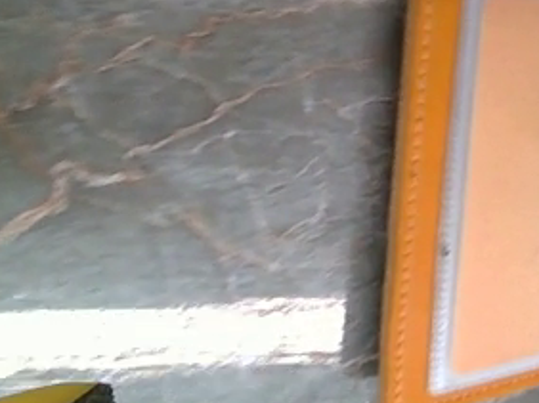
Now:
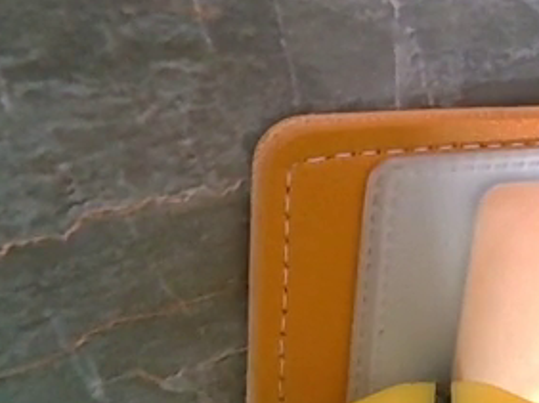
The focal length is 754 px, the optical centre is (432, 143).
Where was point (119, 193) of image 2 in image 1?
out of view
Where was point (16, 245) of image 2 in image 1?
[287, 11]
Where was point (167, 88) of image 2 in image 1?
out of view
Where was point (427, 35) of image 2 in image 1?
out of view
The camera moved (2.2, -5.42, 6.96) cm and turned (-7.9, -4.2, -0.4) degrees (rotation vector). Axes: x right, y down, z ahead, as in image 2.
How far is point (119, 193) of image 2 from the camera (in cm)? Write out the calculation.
Same point in image 1: out of view, so can't triangulate
Depth ≈ 7.2 cm
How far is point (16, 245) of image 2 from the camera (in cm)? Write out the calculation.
Same point in image 1: (287, 11)
Lens distortion: small
Without the rotation = (287, 11) rotated by (7.9, 4.2, 0.4) degrees = (341, -98)
Parallax in y = -98 − 245 = -343 px
Pixels from centre = -98 − 143 = -241 px
Depth = (focal length × move down − pixels from centre × move ahead) / parallax = (754 × (-5.42) − (-241) × 6.96) / (-343) = (-4086.68 − (-1677.36)) / (-343) = -2409.32 / (-343) = 7.0 cm
